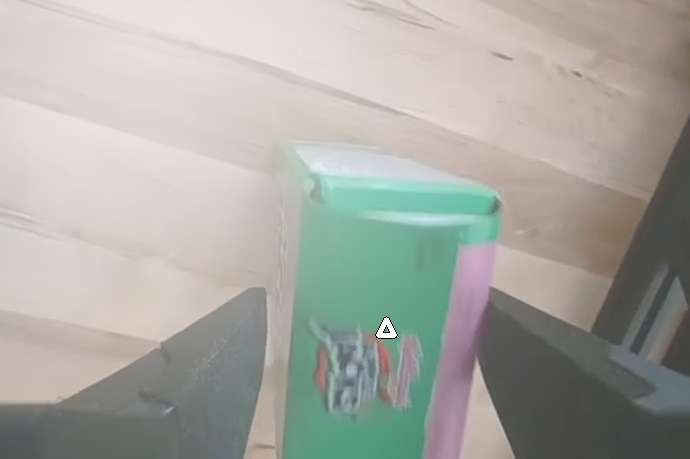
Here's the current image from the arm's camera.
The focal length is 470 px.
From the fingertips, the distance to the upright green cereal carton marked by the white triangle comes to 0.8 inches.
